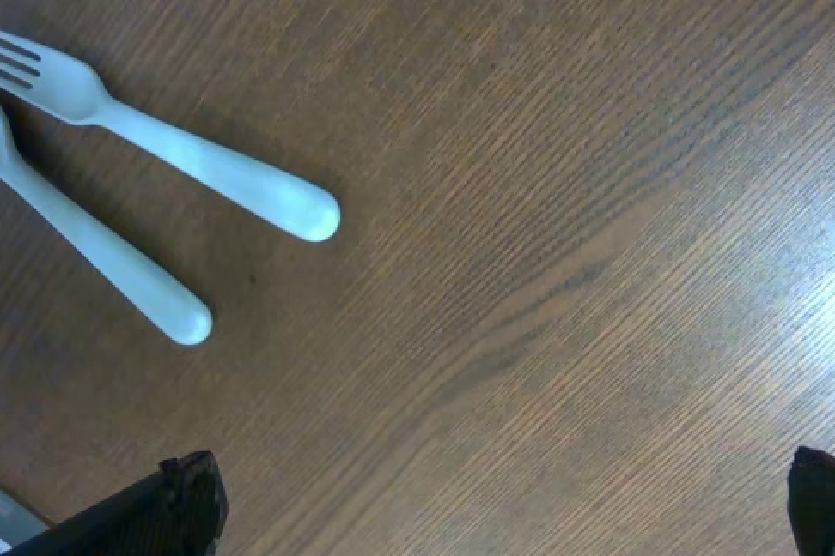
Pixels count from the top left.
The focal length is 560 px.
### Which way should the fork at (x=62, y=90) slide to reach the nearer side edge of the photo, right or left?
Left

### If this photo were placed immediately to the right of another photo, would the fork at (x=62, y=90) be closer to the join than to this photo's outer edge?
Yes

